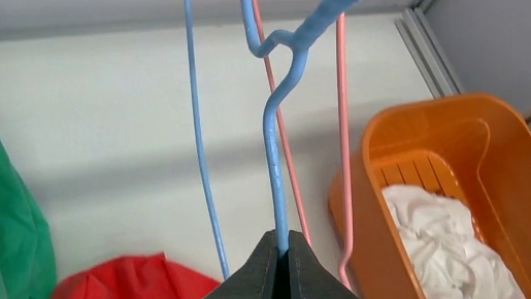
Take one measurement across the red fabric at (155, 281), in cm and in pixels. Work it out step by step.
Actual span ≈ 16.9 cm
Edge pixels: (61, 281), (217, 281)
Span in the image = 217 − 61 = 156 px
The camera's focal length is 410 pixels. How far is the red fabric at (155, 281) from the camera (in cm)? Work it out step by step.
Depth = focal length × actual span / span in the image = 410 × 16.9 / 156 = 44.4 cm
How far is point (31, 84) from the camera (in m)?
0.544
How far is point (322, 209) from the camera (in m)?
0.607
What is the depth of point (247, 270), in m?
0.103
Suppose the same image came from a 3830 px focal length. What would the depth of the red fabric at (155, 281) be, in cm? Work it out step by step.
Depth = focal length × actual span / span in the image = 3830 × 16.9 / 156 = 414.9 cm
